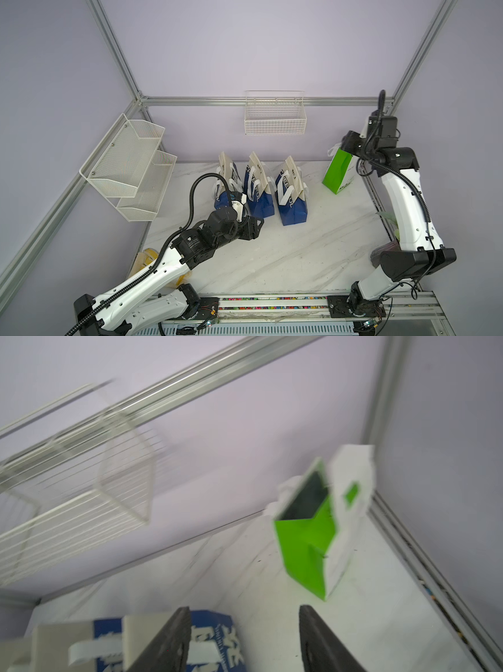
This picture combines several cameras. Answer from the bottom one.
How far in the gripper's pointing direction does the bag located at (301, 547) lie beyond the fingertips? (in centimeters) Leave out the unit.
17.2
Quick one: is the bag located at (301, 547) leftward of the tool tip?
No.
